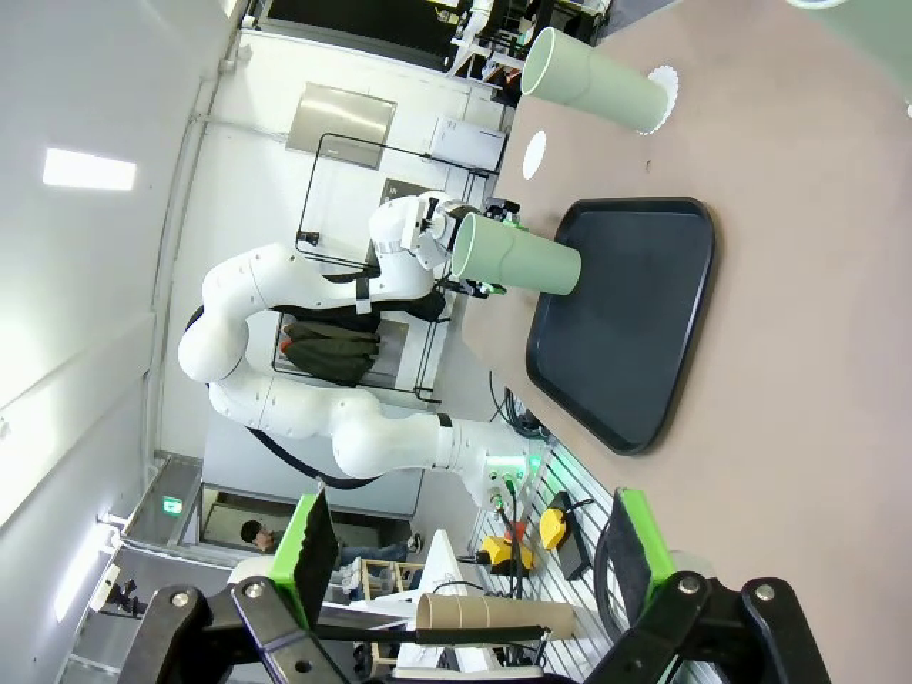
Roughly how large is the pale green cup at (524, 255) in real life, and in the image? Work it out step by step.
True size ~ 16.8 cm
Edges: (455, 243), (580, 265)
Size in pixels = sqrt((580 - 455)**2 + (265 - 243)**2) = 127 px
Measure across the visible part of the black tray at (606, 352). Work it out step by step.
True size ~ 26.6 cm
Edges: (587, 428), (648, 198)
Size in pixels = sqrt((648 - 587)**2 + (428 - 198)**2) = 238 px
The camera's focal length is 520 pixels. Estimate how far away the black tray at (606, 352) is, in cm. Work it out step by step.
Distance from the camera = focal length * true size / size in pixels = 520 * 26.6 / 238 = 58.1 cm
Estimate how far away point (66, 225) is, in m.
2.186
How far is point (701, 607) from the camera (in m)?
0.088
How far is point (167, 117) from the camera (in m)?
3.065
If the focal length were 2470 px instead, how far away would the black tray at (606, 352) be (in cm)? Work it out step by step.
Distance from the camera = focal length * true size / size in pixels = 2470 * 26.6 / 238 = 276.1 cm
